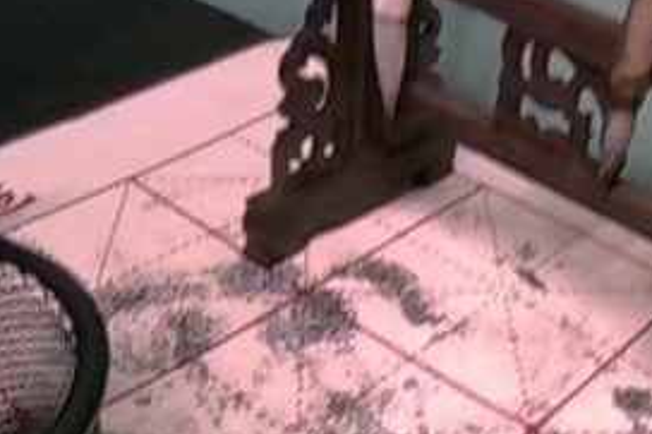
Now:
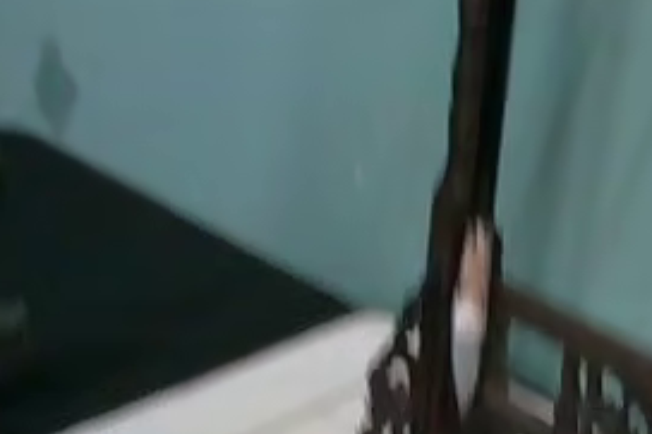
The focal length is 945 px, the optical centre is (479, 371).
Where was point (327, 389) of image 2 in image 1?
[240, 121]
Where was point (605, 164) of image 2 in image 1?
out of view
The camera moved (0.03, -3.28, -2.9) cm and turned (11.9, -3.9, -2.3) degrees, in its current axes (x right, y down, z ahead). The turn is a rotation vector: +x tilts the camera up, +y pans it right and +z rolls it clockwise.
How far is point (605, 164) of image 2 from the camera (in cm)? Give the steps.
Same point in image 1: out of view, so can't triangulate
Depth by eye ≈ 42.3 cm
